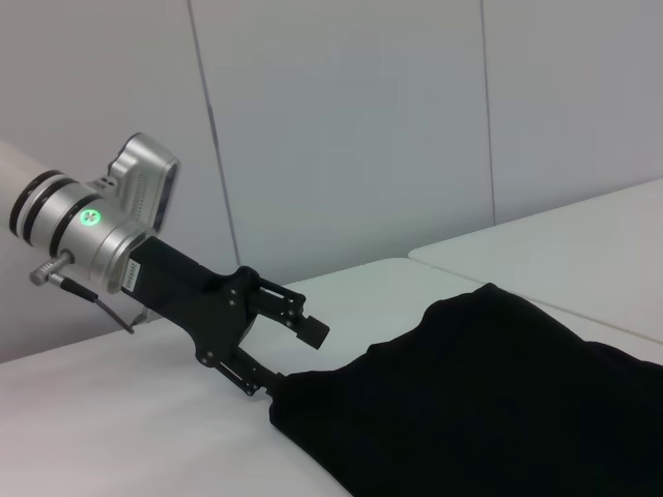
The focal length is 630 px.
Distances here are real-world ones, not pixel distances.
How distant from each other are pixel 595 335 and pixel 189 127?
50.3 cm

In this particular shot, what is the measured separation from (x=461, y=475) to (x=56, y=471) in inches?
10.89

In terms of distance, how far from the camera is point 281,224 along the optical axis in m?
0.828

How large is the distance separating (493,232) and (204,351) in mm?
529

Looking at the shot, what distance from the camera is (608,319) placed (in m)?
0.557

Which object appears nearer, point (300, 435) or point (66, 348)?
point (300, 435)

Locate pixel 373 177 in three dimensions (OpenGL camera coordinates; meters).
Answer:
(0.049, 0.100, -0.863)

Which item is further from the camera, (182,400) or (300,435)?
(182,400)

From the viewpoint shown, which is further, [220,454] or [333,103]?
[333,103]

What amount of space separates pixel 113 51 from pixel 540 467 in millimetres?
608

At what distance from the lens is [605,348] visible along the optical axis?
49.7 centimetres

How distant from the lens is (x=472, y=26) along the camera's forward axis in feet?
2.831

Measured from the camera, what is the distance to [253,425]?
1.510 feet

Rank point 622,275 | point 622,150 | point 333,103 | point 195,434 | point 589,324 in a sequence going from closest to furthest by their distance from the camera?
point 195,434 < point 589,324 < point 622,275 < point 333,103 < point 622,150

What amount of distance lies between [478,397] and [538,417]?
0.046m

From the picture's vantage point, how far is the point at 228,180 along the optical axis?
788mm

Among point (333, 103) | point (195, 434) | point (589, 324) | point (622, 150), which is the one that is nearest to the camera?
point (195, 434)

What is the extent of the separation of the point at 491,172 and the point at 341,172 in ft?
0.789

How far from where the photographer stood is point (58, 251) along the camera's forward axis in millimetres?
460

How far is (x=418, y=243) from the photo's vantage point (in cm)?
91.5

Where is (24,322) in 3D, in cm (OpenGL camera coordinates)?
(-35.8, -8.3, -72.5)

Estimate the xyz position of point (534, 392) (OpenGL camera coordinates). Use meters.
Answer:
(0.140, -0.102, -0.450)

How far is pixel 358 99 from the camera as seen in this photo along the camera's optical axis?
82.7 centimetres
